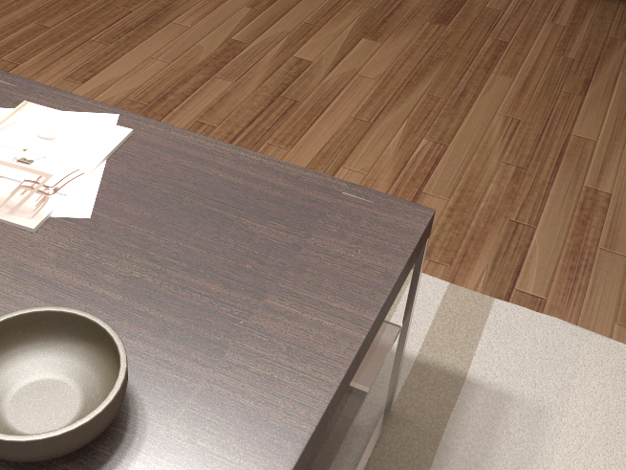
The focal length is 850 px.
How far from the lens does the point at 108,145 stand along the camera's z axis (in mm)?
1562

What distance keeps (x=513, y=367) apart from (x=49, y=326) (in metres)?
1.19

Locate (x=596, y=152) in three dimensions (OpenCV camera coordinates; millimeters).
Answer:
(921, -267, 2762)

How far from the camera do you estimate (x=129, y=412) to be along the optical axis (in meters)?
1.11

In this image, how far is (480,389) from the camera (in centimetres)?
192

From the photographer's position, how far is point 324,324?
1262 millimetres

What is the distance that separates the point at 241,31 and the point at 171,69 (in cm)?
41

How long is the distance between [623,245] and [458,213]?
464 mm

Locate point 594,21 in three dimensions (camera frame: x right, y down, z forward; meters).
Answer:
(1.19, -0.90, 3.57)

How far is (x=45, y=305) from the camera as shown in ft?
4.07

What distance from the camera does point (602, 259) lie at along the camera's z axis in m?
2.34

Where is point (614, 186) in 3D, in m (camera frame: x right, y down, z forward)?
(0.92, -0.15, 2.62)

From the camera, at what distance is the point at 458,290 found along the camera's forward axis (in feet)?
7.14

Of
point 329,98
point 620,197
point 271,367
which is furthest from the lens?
point 329,98

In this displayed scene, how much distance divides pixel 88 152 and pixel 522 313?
116cm

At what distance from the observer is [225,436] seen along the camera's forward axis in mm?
1090

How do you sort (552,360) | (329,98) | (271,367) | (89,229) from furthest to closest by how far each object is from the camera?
(329,98) > (552,360) > (89,229) > (271,367)

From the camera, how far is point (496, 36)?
3379mm

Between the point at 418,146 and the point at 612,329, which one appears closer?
the point at 612,329

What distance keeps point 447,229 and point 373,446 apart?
2.64 ft

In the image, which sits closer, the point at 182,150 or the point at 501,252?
the point at 182,150

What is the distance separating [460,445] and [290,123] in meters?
1.29

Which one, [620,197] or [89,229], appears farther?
[620,197]
